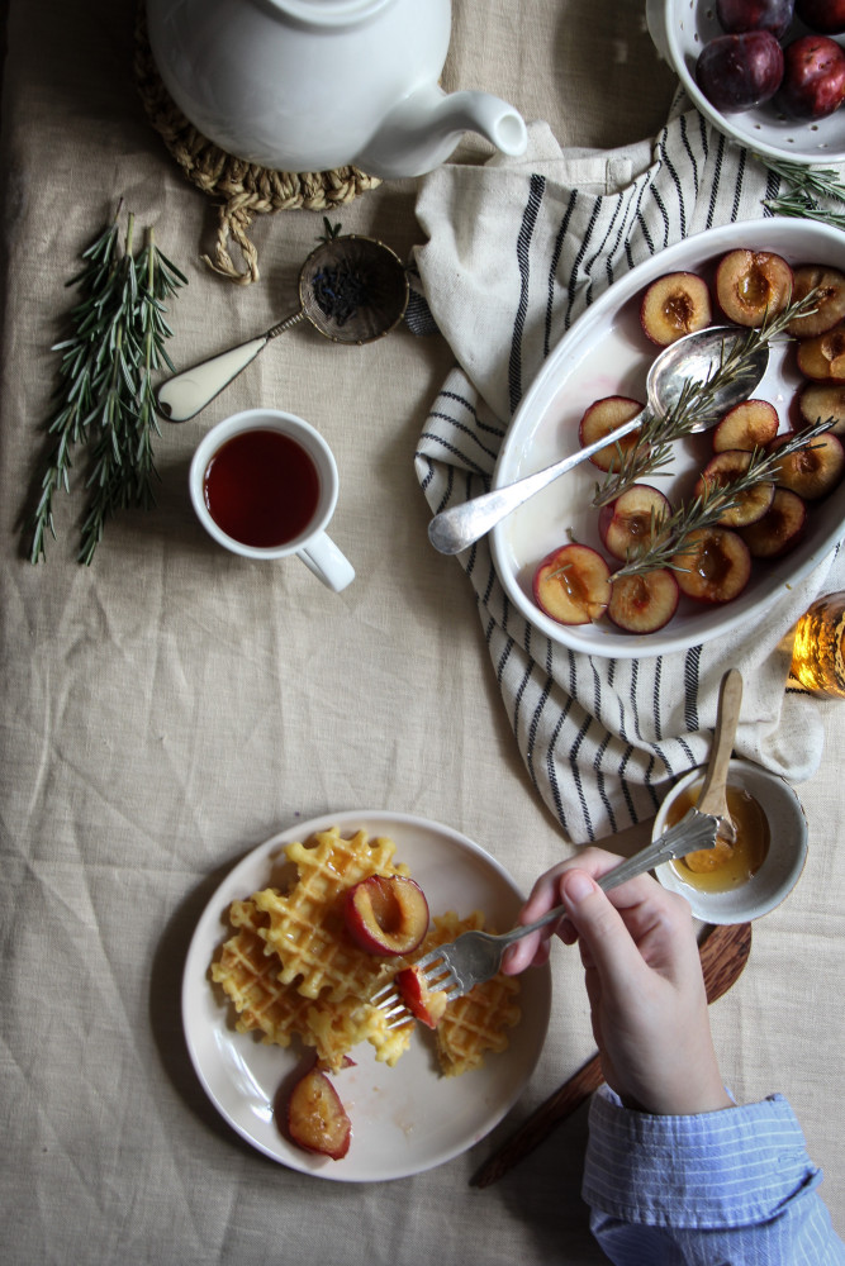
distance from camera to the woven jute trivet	29 in
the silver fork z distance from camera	29 in
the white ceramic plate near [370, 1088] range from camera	30 in
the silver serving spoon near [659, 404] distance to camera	30 in
